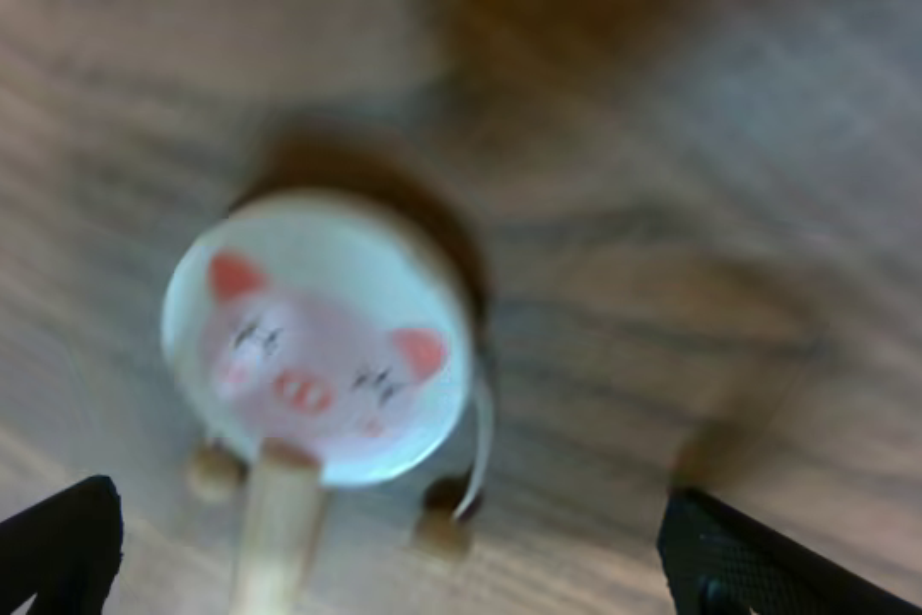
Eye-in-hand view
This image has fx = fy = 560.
**To reach the wooden handle from the image centre, should the gripper move away from or towards the image's left edge?
1) towards
2) away from**
1)

**Is the claim 'the wooden handle is not on the right side of the photo' correct?
1) no
2) yes**
2)

